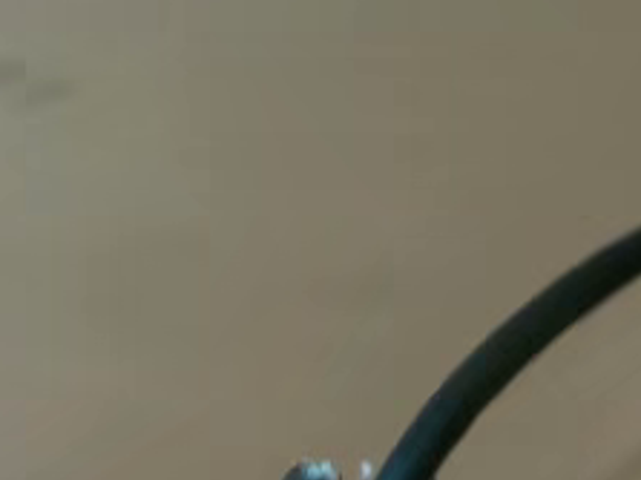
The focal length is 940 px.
1. If I'm looking through this camera, how far away is the spot at (372, 395) (inches)? Digits only.
25.6
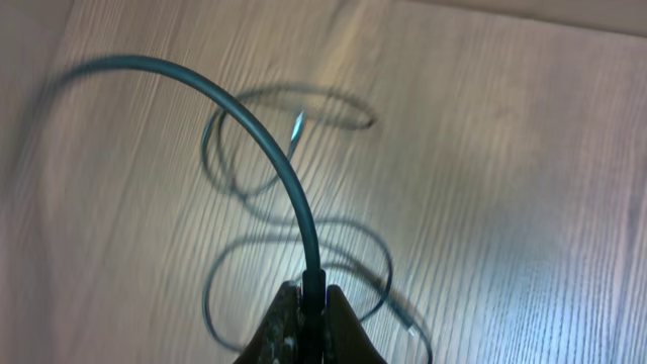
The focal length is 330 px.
2. If I'm looking through this camera, how far away is the spot at (327, 304) (inches)? Digits only.
3.0
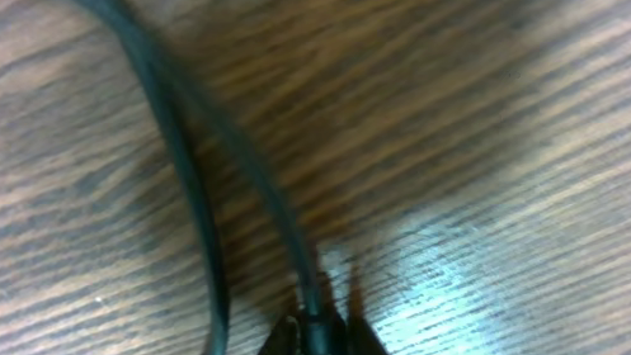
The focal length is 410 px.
3. If I'm looking through this camera, how far away is the spot at (345, 136) (inches)? Digits only.
3.0
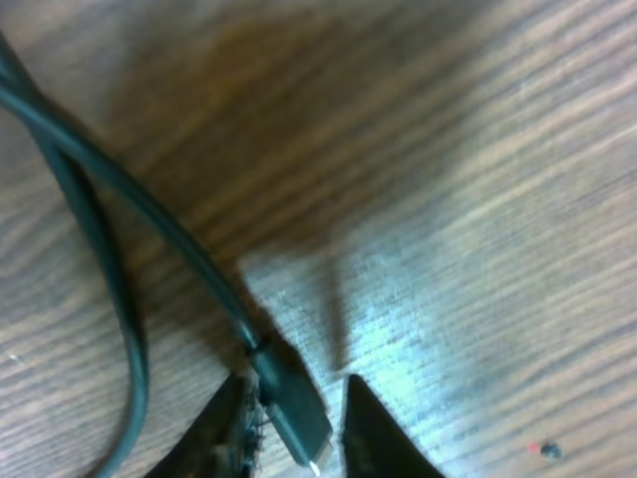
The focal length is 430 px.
4. If I'm looking through this camera, how far away is the spot at (174, 340) (inches)? Digits only.
3.7
